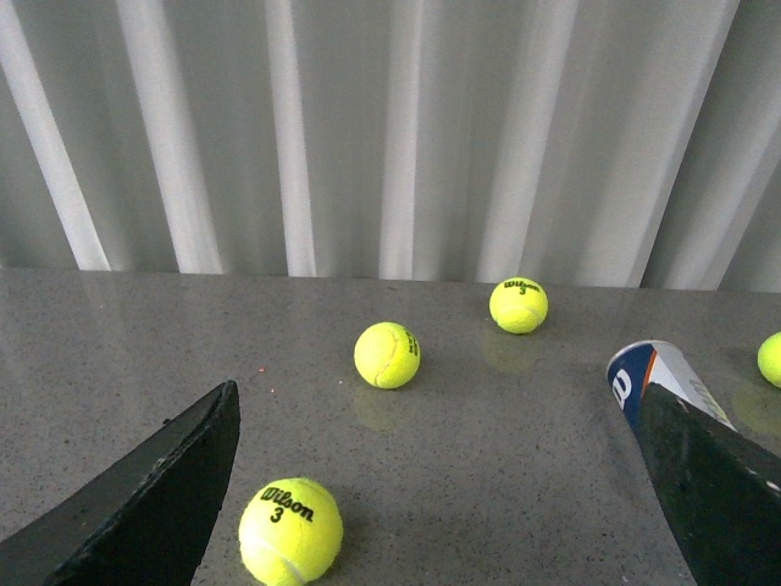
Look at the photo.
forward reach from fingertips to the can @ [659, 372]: 22 cm
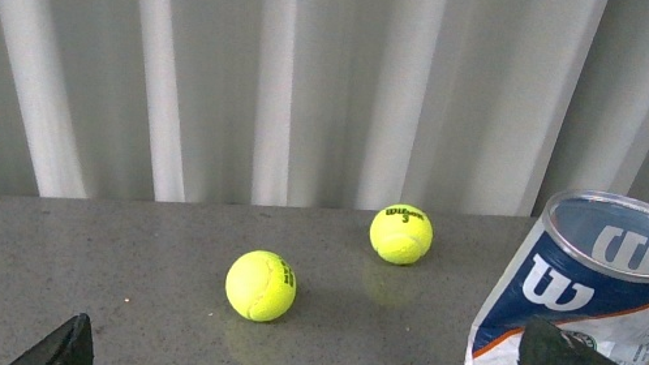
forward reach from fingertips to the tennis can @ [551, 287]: 16 cm
